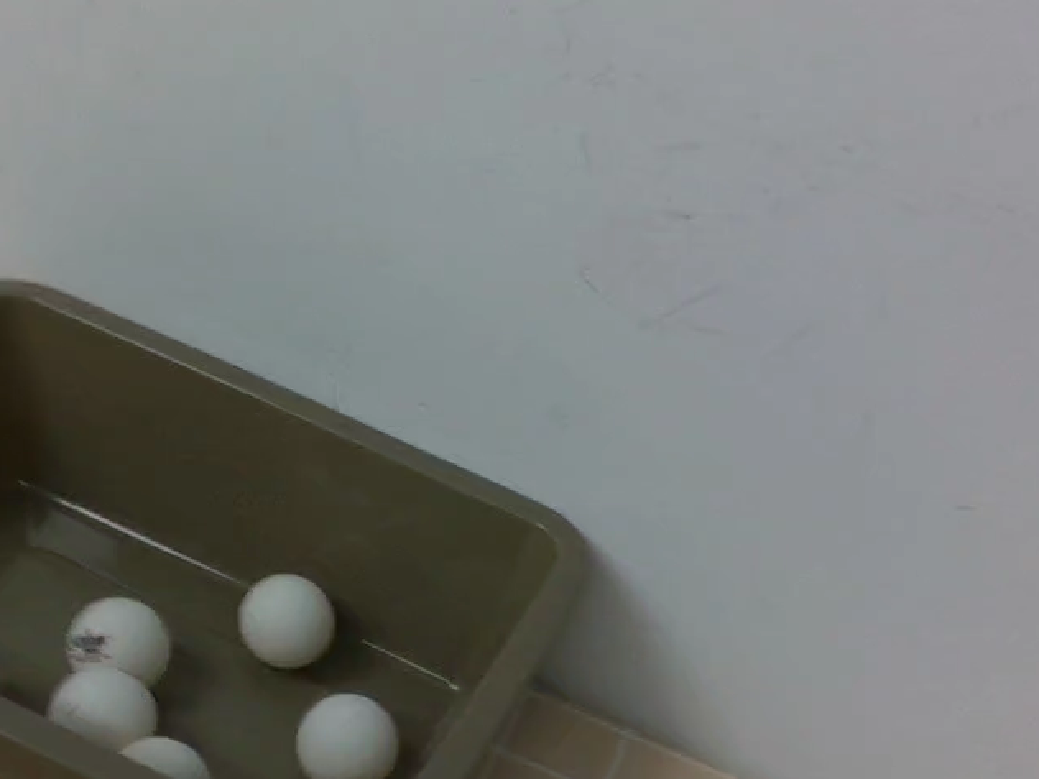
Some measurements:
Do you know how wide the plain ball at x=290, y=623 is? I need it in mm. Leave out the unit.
40
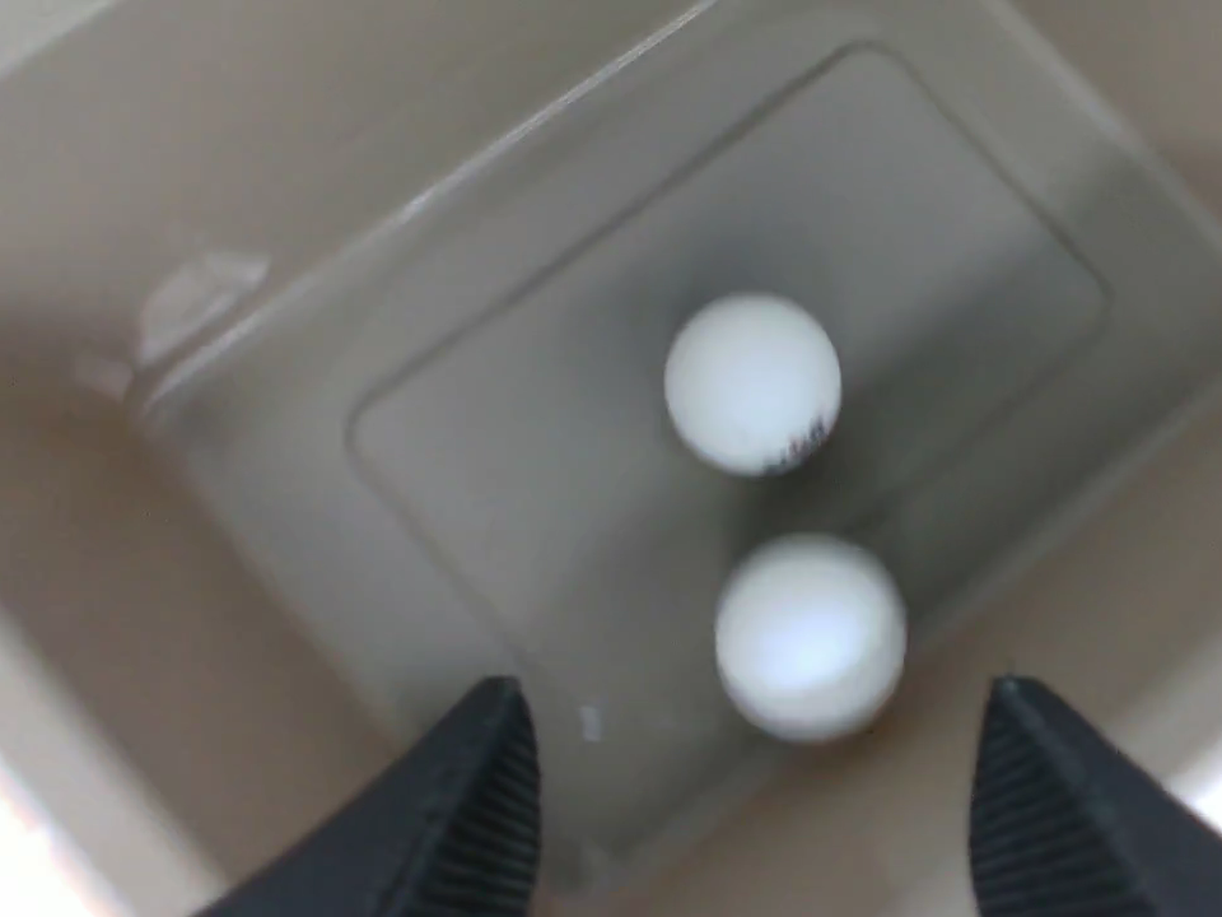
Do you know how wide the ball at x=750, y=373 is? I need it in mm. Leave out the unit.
39
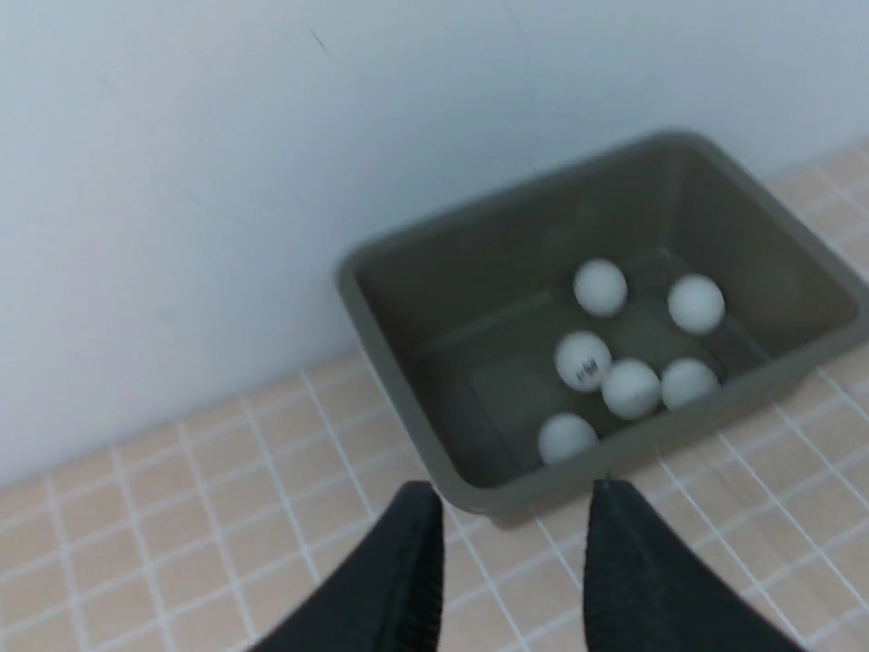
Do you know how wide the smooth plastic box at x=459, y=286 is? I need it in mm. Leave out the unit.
309
